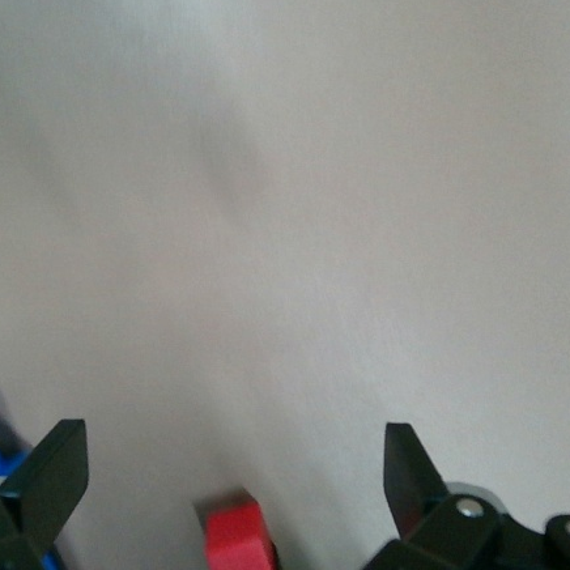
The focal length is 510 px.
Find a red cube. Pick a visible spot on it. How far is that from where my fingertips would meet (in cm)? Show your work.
Where the fingertips would meet: pixel (234, 453), depth ≈ 16.4 cm
Red cube: pixel (237, 539), depth ≈ 30.8 cm
Ahead = object depth − fingertip depth = 30.8 − 16.4 = 14.4 cm
Right of the fingertips ≈ -0.8 cm
Down from the fingertips ≈ 10.7 cm
Distance = √(ahead² + right² + down²) = √(14.4² + (-0.8)² + 10.7²) = 18.0 cm
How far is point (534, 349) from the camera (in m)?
0.32
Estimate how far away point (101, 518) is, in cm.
33.0
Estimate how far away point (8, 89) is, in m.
0.29
